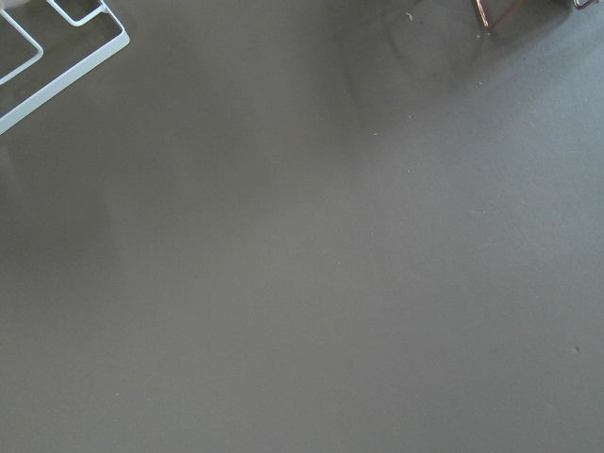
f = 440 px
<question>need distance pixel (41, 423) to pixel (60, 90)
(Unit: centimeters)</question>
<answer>24 cm</answer>
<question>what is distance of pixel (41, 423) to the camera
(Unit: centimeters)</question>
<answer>30 cm</answer>
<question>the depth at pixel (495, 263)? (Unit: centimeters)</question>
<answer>35 cm</answer>
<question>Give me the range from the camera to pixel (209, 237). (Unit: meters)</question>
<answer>0.33 m</answer>
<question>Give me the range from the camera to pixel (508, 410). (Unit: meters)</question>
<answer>0.34 m</answer>
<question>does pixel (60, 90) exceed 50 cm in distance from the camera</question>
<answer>No</answer>
